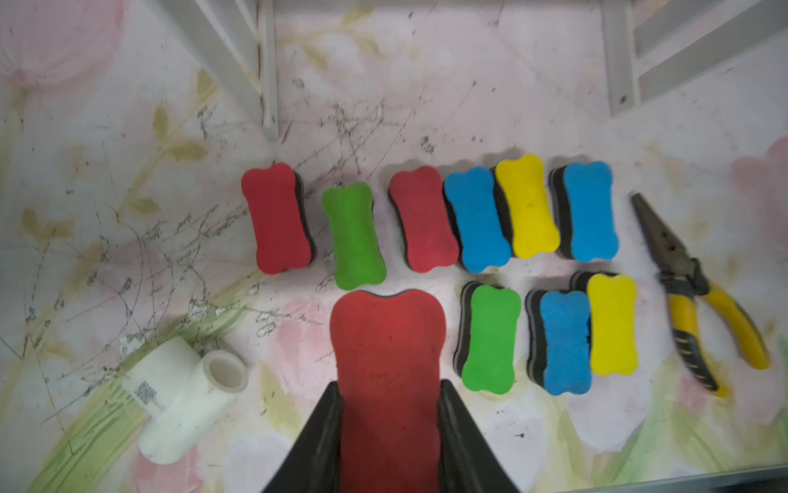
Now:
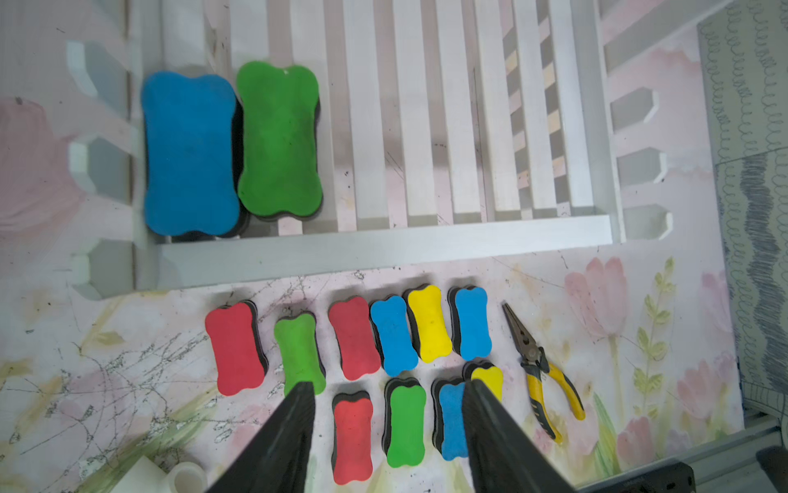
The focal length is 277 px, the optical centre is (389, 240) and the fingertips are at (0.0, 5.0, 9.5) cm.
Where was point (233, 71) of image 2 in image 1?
out of view
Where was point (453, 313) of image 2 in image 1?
[559, 200]
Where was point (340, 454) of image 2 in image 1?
[400, 368]
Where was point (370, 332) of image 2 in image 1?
[444, 212]
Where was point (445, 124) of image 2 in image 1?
out of view
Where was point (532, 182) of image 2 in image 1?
out of view
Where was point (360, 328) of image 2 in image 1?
[431, 206]
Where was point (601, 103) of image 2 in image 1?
out of view
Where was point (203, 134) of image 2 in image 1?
out of view
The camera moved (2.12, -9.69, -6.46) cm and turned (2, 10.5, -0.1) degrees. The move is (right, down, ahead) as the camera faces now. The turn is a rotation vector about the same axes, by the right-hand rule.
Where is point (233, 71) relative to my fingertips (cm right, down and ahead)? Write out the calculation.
Match in image 1: out of view, so can't triangulate
Depth ~ 14.9 cm
Right of the camera ~ -8.4 cm
Down from the camera ~ -8.5 cm
From the fingertips = (right, down, depth) - fingertips = (-8.4, -8.5, 14.9) - (0.0, 5.0, 9.5) = (-8.4, -13.5, 5.4) cm
Between the fingers? no
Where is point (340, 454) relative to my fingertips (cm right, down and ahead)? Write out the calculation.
Match in image 1: (400, 368)
Lens distortion: small, but non-square pixels can throw off triangulation
Depth ~ 25.9 cm
Right of the camera ~ -4.5 cm
Down from the camera ~ 18.9 cm
From the fingertips = (right, down, depth) - fingertips = (-4.5, 18.9, 25.9) - (0.0, 5.0, 9.5) = (-4.5, 13.9, 16.4) cm
Between the fingers? no
